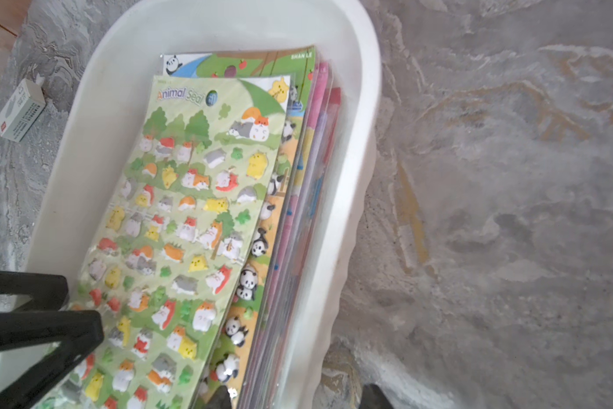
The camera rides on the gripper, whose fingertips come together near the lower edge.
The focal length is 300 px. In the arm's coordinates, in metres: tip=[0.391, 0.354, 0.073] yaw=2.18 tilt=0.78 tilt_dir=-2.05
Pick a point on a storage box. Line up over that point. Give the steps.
Storage box: pixel (360, 111)
Where the gripper would land: (351, 370)
Gap right in the picture ≈ 0.023 m
Gap up in the picture ≈ 0.089 m
Picture right, in the arm's axes = (cos(yaw), sin(yaw)) = (cos(2.18), sin(2.18)) = (-0.572, 0.820)
Picture up, in the arm's axes = (-sin(yaw), cos(yaw)) = (-0.820, -0.572)
Move = gap right × picture right + gap up × picture up = 0.023 × (-0.572, 0.820) + 0.089 × (-0.820, -0.572) = (-0.086, -0.032) m
New position = tip + move = (0.391, 0.354) + (-0.086, -0.032) = (0.305, 0.322) m
Length of the move = √((-0.086)² + (-0.032)²) = 0.092 m
Lined up already (within 0.02 m)? 0.092 ≥ 0.02, so no
